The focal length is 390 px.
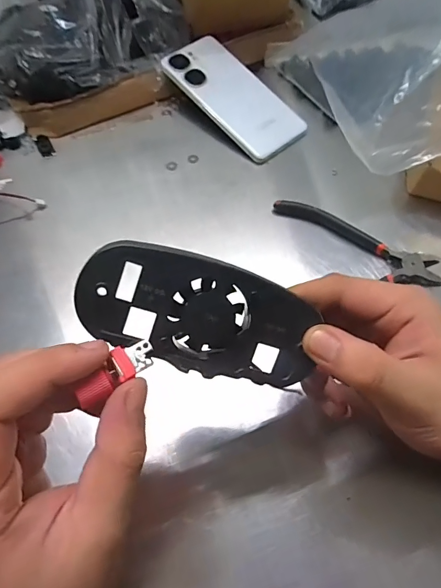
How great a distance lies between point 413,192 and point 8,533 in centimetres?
38.6

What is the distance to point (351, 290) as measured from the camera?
194 mm

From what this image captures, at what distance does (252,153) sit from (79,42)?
0.234 m

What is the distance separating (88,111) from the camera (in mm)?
420

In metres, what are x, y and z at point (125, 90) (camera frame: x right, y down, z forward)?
(-0.104, -0.221, 0.421)

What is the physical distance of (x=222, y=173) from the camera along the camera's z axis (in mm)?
391

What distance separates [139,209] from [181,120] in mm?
132

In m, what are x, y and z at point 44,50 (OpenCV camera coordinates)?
(-0.188, -0.260, 0.413)

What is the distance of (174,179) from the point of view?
383 mm

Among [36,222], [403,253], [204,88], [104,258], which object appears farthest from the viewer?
[204,88]

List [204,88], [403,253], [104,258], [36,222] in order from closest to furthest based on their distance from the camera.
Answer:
[104,258]
[403,253]
[36,222]
[204,88]

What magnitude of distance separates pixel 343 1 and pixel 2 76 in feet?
1.427

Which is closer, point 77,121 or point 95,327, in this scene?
point 95,327

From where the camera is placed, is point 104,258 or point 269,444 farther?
point 269,444

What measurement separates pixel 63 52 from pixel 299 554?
509 millimetres

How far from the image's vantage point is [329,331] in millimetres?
176

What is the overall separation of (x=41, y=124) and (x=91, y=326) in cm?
34.5

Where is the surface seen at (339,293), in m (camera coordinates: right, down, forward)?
(0.060, 0.000, 0.193)

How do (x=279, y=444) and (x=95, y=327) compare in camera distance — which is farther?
(x=279, y=444)

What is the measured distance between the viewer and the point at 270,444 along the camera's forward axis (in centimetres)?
32.5

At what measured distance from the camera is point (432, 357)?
182 millimetres

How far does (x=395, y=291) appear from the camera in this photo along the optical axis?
0.629ft

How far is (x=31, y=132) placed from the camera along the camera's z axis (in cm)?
41.7
